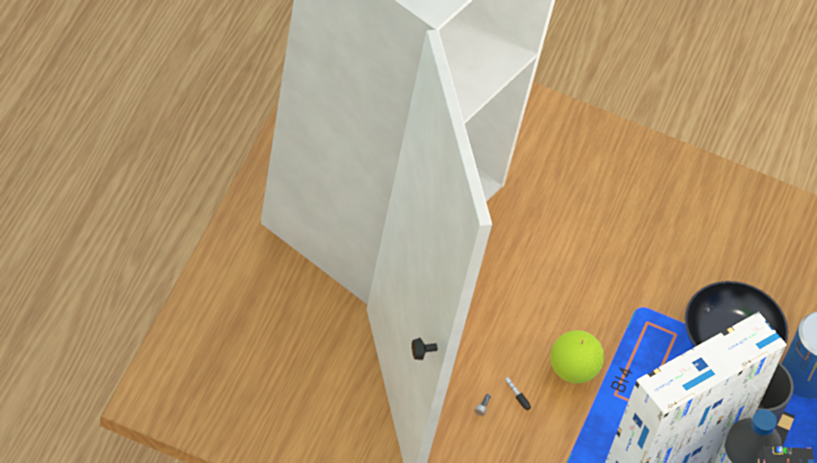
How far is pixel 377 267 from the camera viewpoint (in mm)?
3490

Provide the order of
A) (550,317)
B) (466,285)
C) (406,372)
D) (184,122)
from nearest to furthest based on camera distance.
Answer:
(466,285)
(406,372)
(550,317)
(184,122)

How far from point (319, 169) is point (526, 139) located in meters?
0.432

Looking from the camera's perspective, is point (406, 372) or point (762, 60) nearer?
point (406, 372)

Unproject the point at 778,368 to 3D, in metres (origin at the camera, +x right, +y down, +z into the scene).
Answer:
(0.481, 0.178, 3.496)

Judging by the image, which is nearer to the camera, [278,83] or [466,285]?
[466,285]

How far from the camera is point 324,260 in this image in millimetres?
3592

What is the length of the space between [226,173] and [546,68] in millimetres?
633

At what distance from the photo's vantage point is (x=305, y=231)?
357.6 cm

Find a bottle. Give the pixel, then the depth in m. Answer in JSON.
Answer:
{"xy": [750, 438], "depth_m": 3.365}

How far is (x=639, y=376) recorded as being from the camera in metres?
3.578

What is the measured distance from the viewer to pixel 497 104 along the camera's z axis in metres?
3.609

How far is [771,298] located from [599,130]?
1.196 feet

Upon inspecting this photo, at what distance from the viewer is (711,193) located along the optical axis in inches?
148.41

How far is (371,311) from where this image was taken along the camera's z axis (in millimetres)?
3552

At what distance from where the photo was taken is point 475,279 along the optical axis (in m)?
3.044

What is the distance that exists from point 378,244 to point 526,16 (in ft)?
1.146

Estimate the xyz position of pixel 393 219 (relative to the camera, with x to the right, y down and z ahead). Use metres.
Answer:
(-0.019, -0.015, 3.368)

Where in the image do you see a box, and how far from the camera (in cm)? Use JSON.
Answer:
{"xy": [698, 397], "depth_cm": 324.8}
